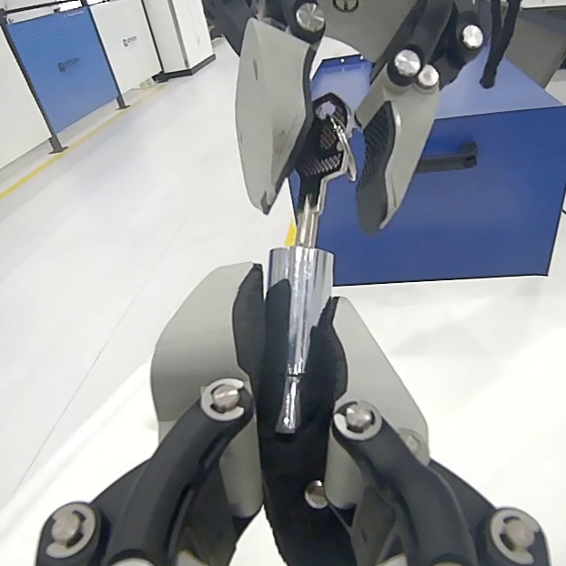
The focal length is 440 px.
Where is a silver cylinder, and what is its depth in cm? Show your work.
Pixel: (308, 269)
Edge pixels: (294, 432), (301, 245)
Apparent size = √((301 - 294)² + (432 - 245)²) = 187 px
True size ≈ 4.9 cm
Depth = focal length · true size / apparent size = 440 · 4.9 / 187 = 11.5 cm
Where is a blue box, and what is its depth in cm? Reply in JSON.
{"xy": [486, 219], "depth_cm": 66.3}
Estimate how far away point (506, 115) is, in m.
0.574
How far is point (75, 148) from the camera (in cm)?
402.2
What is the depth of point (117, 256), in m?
2.163
